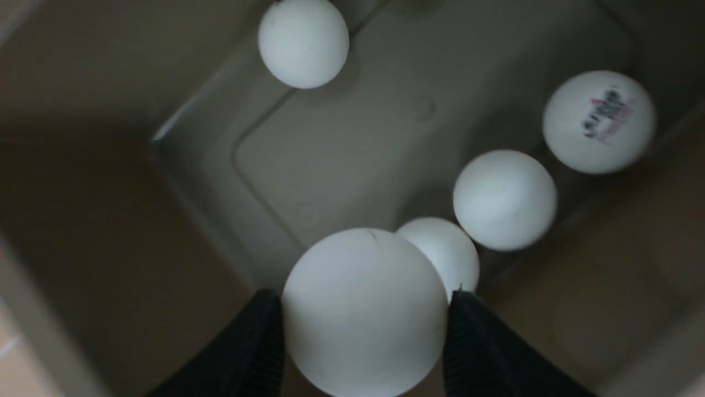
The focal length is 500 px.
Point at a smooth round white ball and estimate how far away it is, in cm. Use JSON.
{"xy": [601, 111], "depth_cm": 19.4}
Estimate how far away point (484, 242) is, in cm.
20.9
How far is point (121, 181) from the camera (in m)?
0.230
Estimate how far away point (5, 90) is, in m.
0.178
